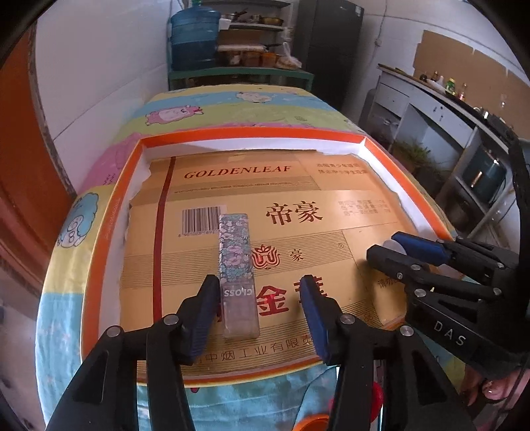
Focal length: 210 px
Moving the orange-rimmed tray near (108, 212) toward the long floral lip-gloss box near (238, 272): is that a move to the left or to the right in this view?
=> right
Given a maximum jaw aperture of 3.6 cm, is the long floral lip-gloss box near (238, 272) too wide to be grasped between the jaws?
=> no
